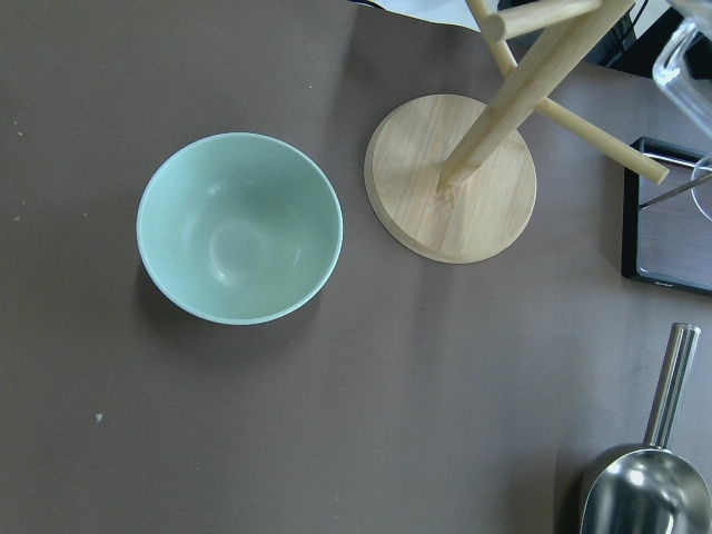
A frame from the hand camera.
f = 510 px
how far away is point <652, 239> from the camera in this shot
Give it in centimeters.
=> Depth: 45.4cm.
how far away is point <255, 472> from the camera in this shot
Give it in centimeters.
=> Depth: 36.1cm.
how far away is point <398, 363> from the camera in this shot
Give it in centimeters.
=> Depth: 39.6cm.
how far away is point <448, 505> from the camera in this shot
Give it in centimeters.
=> Depth: 37.7cm.
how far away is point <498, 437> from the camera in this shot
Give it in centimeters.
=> Depth: 39.5cm.
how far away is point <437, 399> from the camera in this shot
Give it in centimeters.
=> Depth: 39.4cm.
